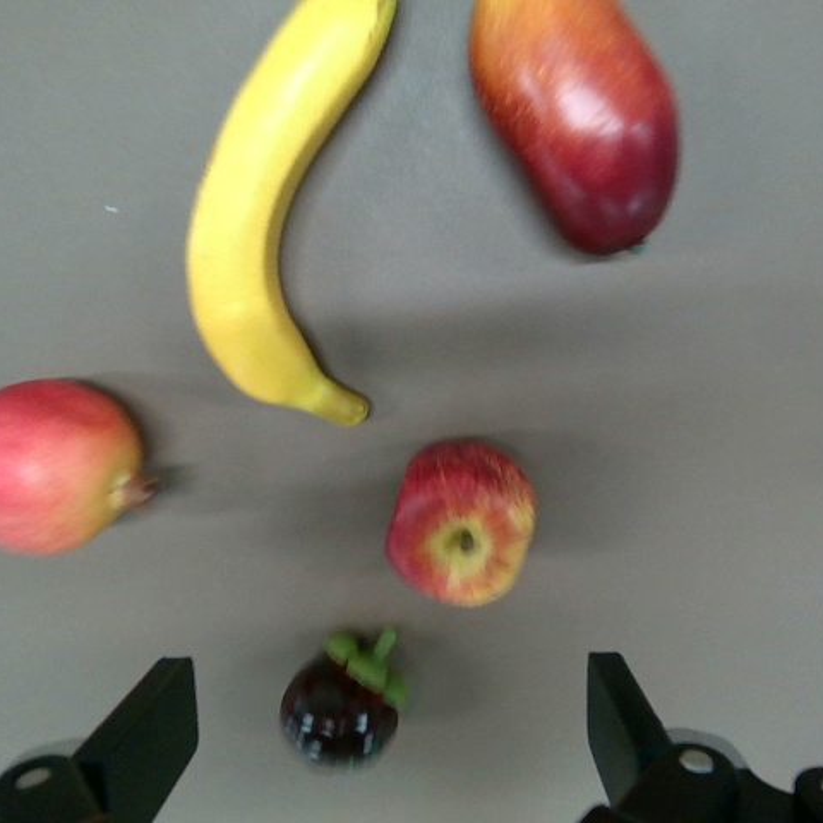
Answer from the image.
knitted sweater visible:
no
